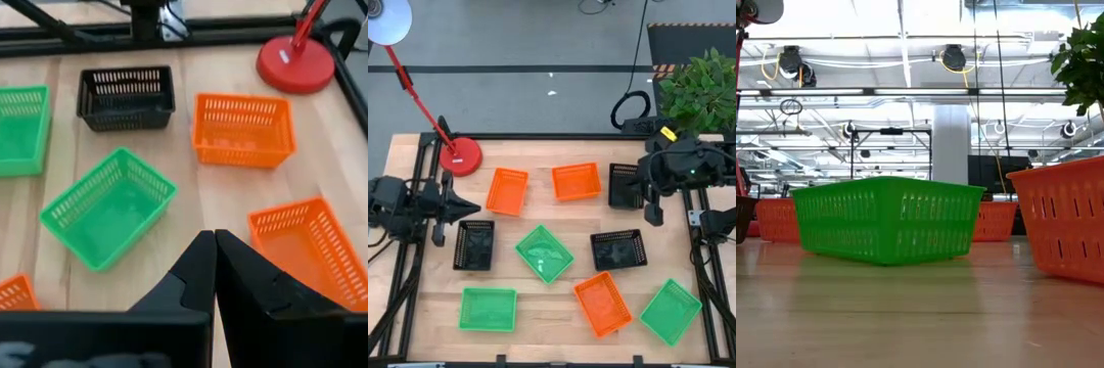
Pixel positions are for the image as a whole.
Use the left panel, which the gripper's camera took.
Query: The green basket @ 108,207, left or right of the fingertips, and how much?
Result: left 4.6 inches
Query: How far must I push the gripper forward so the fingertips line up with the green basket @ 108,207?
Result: approx. 13.6 inches
